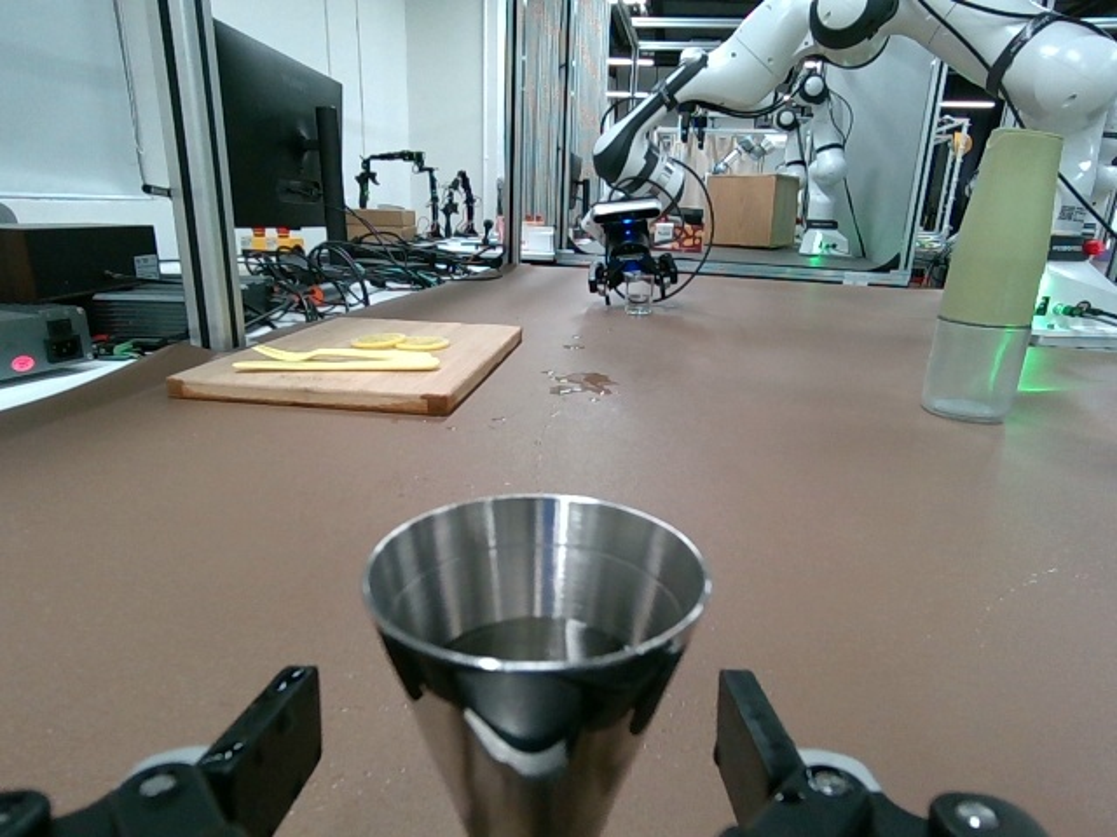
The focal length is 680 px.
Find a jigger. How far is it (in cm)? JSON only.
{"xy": [536, 614], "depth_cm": 11.7}
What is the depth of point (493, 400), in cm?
58.1
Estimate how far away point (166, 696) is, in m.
0.23
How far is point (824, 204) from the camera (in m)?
2.79
